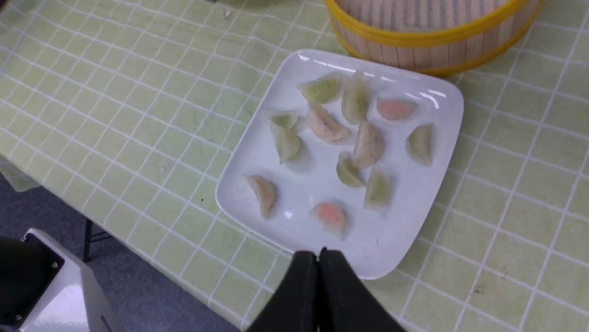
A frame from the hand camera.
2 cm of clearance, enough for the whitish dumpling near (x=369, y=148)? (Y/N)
N
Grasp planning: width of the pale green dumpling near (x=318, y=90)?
2.9 cm
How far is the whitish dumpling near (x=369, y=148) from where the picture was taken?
47.1 cm
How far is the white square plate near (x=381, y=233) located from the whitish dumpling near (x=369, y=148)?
9.7 cm
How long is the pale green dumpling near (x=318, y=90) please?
4.9 cm
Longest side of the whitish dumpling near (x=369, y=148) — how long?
4.9 cm
